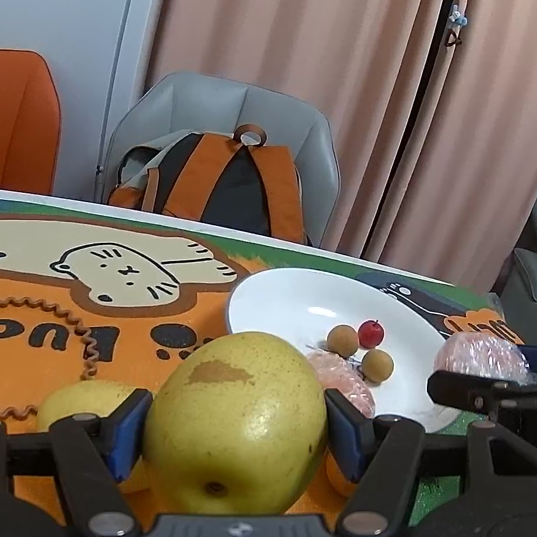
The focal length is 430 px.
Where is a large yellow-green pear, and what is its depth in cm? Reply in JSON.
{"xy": [236, 419], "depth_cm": 10.9}
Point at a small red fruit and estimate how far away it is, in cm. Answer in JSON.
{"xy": [370, 332], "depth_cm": 37.7}
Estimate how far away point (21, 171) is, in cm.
89.8
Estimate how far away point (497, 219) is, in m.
1.78
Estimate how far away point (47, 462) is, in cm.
8.8
